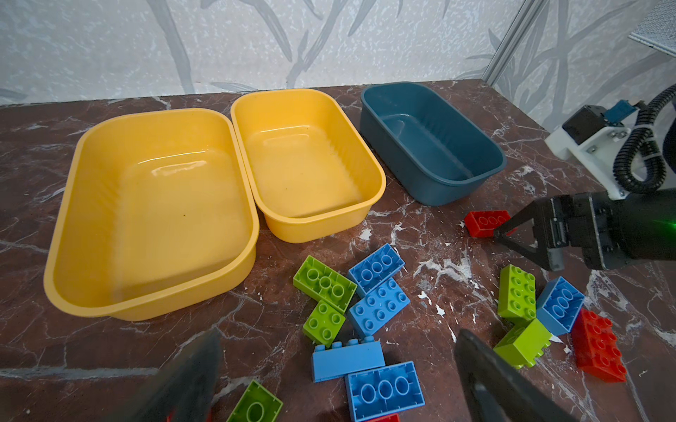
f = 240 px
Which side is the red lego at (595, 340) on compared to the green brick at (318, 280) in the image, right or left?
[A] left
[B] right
[B] right
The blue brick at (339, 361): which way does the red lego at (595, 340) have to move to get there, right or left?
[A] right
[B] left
[B] left
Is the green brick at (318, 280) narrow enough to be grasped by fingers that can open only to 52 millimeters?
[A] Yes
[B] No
[A] Yes
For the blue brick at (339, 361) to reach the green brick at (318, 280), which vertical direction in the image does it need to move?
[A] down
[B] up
[B] up
